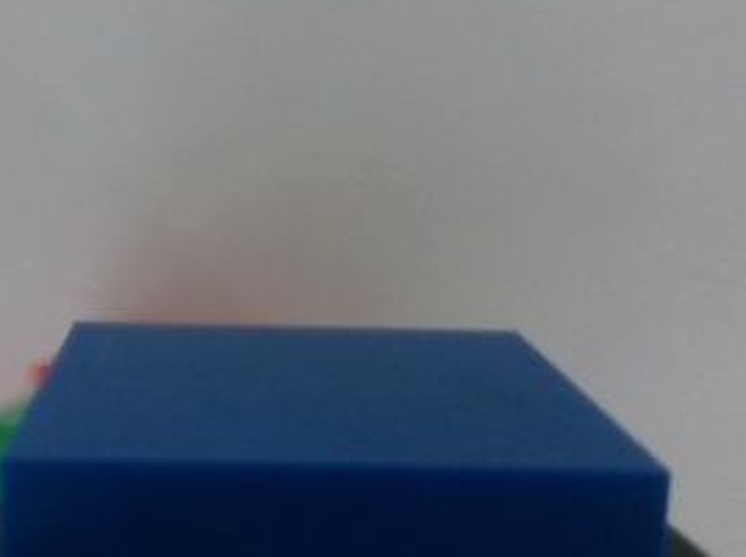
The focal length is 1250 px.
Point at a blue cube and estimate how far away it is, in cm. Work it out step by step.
Pixel: (334, 514)
Edges: (1, 545), (664, 545)
Span in the image = 664 - 1 = 663 px
True span ≈ 5.4 cm
Depth = focal length * true span / span in the image = 1250 * 5.4 / 663 = 10.2 cm
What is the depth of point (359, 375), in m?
0.139
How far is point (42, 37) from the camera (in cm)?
28.3
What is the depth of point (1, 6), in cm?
28.2
